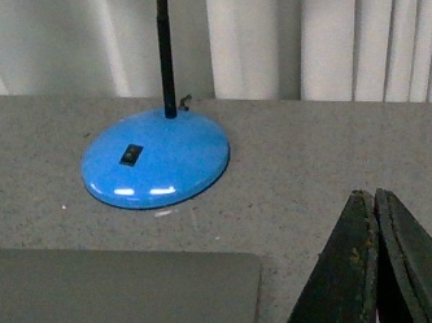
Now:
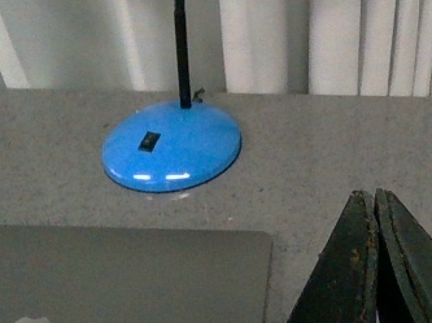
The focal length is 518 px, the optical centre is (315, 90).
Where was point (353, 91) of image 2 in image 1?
[347, 97]
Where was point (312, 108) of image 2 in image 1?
[304, 115]
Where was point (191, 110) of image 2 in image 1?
[176, 119]
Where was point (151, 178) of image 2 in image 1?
[133, 193]
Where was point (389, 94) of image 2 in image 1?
[385, 99]
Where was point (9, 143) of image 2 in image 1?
out of view
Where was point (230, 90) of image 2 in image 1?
[218, 96]
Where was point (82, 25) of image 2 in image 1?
[62, 28]
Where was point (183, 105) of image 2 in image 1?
[168, 114]
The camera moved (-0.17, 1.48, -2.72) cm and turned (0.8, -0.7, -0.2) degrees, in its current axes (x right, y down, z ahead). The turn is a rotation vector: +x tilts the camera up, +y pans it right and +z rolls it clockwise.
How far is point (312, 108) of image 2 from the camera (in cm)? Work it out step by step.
Match in image 1: (304, 115)
Lens distortion: small
Corrected for the turn = (304, 115) rotated by (-0.8, 0.7, 0.2) degrees = (310, 122)
Parallax in y = 122 - 108 = 14 px
Pixels from centre = 122 - 90 = 32 px
Depth = (focal length · move down - pixels from centre · move ahead) / parallax = (518 · 1.48 - 32 · (-2.72)) / 14 = (766.64 - (-87.04)) / 14 = 853.68 / 14 = 61.0 cm
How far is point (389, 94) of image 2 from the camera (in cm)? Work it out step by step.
Match in image 1: (385, 99)
Lens distortion: small
Corrected for the turn = (385, 99) rotated by (-0.8, 0.7, 0.2) degrees = (391, 107)
Parallax in y = 107 - 94 = 13 px
Pixels from centre = 107 - 90 = 17 px
Depth = (focal length · move down - pixels from centre · move ahead) / parallax = (518 · 1.48 - 17 · (-2.72)) / 13 = (766.64 - (-46.24)) / 13 = 812.88 / 13 = 62.5 cm
